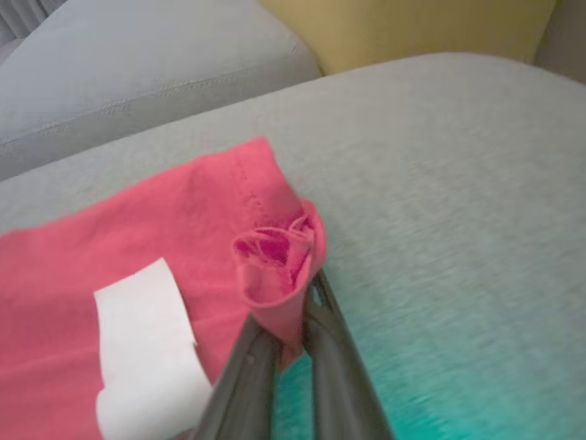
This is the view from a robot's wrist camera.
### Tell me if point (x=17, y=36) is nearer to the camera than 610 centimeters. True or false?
true

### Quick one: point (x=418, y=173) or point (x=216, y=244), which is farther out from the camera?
point (x=418, y=173)

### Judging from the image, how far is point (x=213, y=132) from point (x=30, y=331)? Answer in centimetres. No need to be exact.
16 centimeters

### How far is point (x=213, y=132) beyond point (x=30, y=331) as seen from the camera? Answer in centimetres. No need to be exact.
11 centimeters

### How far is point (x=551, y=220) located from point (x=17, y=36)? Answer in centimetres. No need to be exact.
382 centimeters

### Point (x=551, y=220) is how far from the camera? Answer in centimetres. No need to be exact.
12 centimeters

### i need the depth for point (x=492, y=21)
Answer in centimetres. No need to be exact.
39 centimeters

